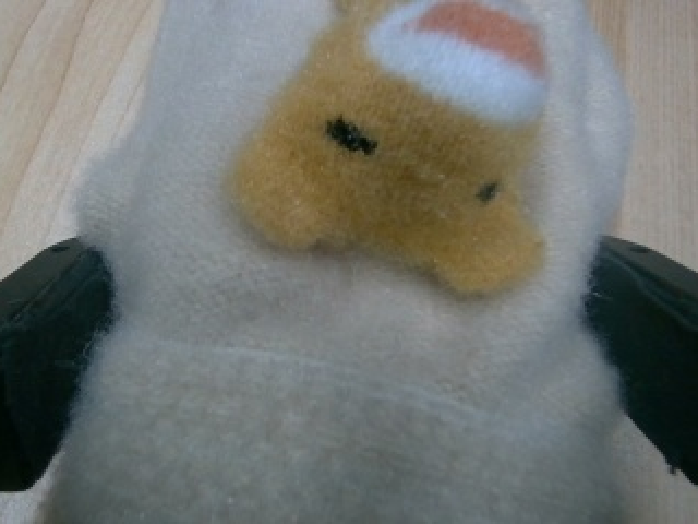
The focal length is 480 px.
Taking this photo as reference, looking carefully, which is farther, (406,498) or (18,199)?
(18,199)

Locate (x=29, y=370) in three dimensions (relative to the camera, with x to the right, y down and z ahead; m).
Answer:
(-0.041, 0.014, 0.057)

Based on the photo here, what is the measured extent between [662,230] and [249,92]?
98 millimetres

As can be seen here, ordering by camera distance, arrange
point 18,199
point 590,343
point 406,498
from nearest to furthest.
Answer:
1. point 406,498
2. point 590,343
3. point 18,199

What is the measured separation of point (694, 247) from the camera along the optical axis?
0.111 meters

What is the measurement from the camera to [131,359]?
58 mm

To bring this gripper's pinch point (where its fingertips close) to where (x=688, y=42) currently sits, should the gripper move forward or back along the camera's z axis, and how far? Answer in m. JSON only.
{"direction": "forward", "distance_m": 0.027}

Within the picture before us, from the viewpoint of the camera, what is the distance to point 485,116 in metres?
0.050

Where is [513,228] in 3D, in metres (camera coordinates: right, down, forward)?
(0.022, -0.005, 0.066)

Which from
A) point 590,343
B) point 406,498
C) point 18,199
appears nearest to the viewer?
point 406,498

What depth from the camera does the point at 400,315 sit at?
62 millimetres

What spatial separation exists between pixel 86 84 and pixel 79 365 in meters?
0.083

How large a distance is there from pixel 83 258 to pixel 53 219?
0.036 meters

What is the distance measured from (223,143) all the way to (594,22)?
121mm

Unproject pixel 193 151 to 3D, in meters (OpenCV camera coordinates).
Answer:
(-0.021, -0.015, 0.063)

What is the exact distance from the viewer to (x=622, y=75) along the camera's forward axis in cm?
12.7

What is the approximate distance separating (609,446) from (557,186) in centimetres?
4.6

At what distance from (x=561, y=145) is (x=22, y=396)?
0.277ft

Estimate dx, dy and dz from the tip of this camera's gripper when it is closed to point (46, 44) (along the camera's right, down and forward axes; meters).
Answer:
(-0.076, -0.054, 0.012)

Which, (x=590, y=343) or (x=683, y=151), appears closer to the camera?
(x=590, y=343)

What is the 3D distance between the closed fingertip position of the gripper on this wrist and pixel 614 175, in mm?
66

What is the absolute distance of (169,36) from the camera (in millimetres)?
121

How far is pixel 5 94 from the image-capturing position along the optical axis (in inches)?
4.41

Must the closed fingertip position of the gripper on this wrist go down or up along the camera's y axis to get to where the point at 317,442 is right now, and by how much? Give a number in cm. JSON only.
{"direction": "down", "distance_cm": 2.4}

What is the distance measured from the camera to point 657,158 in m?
0.119

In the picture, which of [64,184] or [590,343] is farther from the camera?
[64,184]

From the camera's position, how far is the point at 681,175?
0.118 metres
